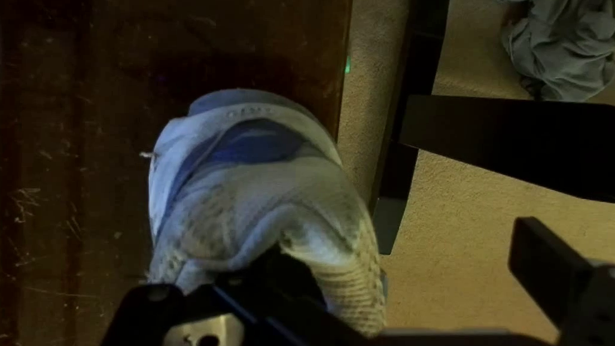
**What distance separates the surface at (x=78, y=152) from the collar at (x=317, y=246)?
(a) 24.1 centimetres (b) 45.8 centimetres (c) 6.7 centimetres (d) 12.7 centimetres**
(d)

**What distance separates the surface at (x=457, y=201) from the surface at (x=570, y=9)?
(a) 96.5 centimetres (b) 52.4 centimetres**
(b)

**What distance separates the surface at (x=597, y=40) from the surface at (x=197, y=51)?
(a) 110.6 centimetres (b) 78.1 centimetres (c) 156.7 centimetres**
(a)

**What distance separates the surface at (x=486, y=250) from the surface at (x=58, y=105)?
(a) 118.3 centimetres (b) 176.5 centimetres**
(a)

